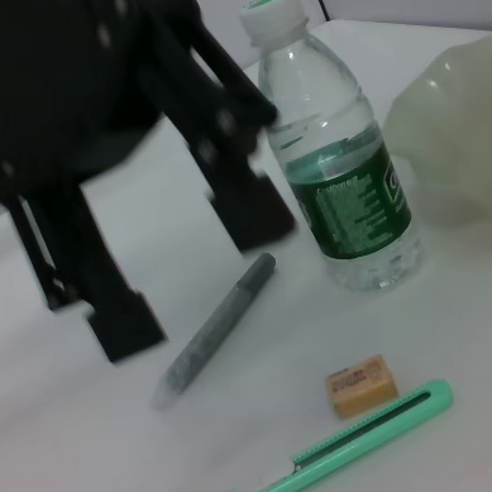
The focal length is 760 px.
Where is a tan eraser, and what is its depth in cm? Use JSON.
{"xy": [362, 385], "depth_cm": 37.4}
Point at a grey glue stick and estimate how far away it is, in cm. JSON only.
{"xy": [216, 328], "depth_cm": 47.3}
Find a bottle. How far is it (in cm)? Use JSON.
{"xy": [339, 180], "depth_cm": 41.3}
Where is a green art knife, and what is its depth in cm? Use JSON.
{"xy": [356, 447], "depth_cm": 35.2}
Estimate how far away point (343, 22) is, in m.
0.93
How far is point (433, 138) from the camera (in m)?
0.51
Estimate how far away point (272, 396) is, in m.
0.41
